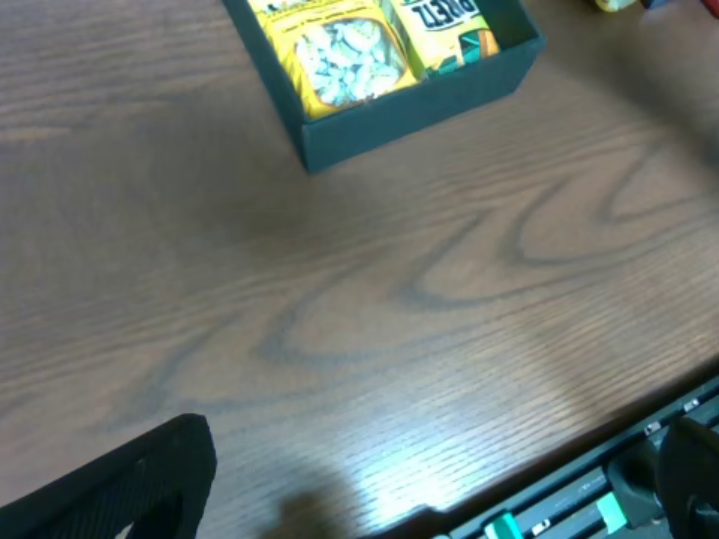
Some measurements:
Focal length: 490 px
1. Which way is the dark teal matte cardboard box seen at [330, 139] from the gripper, left or right?
left
2. How far must you still advance to be level with the dark teal matte cardboard box? Answer in cm. Number only.
29.3
